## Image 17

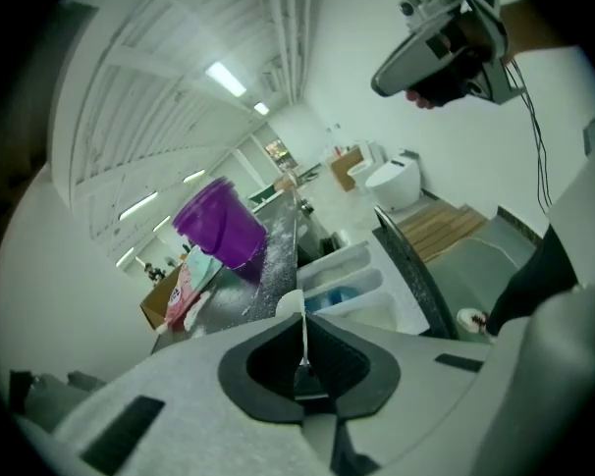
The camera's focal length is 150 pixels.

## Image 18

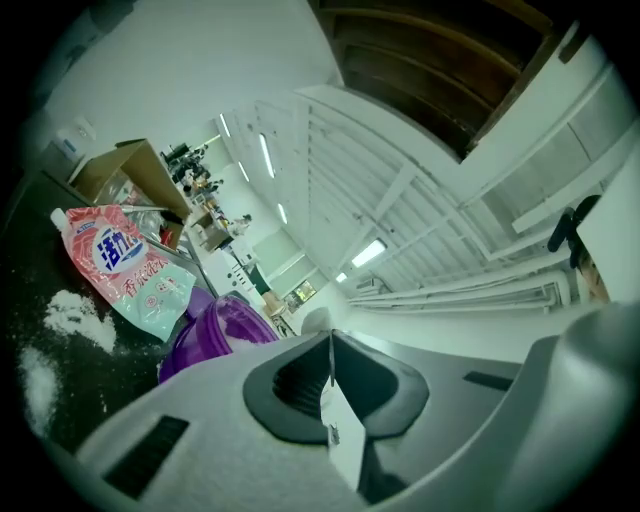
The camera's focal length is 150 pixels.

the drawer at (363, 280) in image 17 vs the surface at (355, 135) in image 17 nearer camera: the drawer at (363, 280) in image 17
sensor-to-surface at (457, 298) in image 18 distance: 1300mm
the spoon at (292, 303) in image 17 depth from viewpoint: 126mm
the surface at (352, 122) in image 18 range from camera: 1152mm
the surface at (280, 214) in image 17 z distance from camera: 398mm
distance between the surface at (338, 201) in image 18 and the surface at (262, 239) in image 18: 3876mm
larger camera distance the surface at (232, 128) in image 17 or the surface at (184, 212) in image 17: the surface at (232, 128) in image 17
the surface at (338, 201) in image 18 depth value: 2673mm
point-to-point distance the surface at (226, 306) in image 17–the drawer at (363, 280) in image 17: 229mm
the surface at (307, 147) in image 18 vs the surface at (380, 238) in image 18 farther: the surface at (307, 147) in image 18
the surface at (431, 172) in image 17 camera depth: 1202mm
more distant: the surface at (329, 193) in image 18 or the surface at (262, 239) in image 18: the surface at (262, 239) in image 18
